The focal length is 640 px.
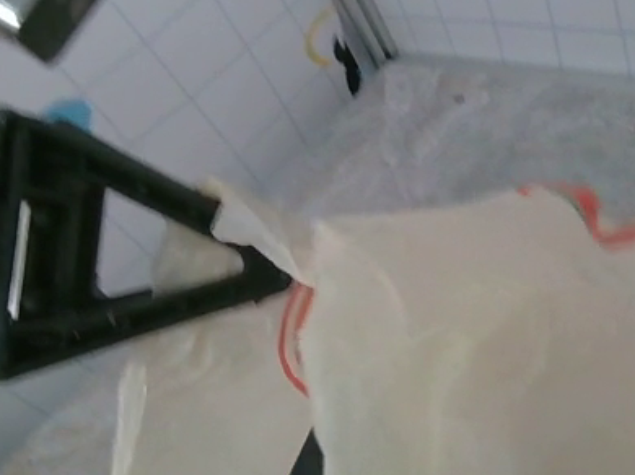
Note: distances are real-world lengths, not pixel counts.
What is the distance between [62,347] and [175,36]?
0.57 m

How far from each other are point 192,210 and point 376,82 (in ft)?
2.09

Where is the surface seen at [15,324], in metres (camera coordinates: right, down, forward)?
(-0.075, 0.021, 0.160)

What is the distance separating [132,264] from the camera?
731mm

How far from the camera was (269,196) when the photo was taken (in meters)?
0.73

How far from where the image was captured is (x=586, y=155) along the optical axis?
1.767ft

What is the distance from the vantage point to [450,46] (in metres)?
0.76

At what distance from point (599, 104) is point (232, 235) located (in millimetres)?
495

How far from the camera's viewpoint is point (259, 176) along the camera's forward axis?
80.0 cm

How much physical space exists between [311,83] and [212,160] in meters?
0.17

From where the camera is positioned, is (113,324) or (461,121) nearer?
(113,324)

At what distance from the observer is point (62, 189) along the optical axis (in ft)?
0.54

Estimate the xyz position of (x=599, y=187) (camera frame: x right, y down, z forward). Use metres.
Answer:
(0.230, -0.041, 0.510)

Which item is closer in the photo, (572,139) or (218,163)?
(572,139)

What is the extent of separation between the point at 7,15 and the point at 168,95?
0.55m

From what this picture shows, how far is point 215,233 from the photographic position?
7.19 inches

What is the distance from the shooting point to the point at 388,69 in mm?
787

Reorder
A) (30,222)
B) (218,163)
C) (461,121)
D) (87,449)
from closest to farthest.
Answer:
1. (30,222)
2. (87,449)
3. (461,121)
4. (218,163)

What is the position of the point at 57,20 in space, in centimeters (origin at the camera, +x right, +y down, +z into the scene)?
(-7.6, -6.4, 18.5)

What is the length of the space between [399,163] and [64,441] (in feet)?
1.41

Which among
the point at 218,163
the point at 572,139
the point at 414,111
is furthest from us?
the point at 218,163

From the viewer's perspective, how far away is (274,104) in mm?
784

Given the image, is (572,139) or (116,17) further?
(116,17)
